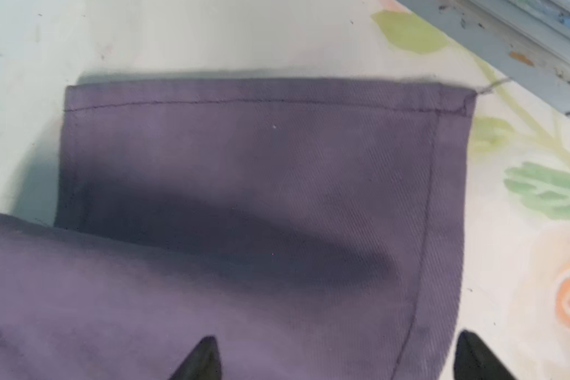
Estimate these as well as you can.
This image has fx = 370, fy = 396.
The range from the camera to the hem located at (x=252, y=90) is 20.0 cm.
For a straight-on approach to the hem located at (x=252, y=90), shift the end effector 3.9 cm to the left and 1.8 cm up.
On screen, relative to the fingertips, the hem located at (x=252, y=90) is higher.
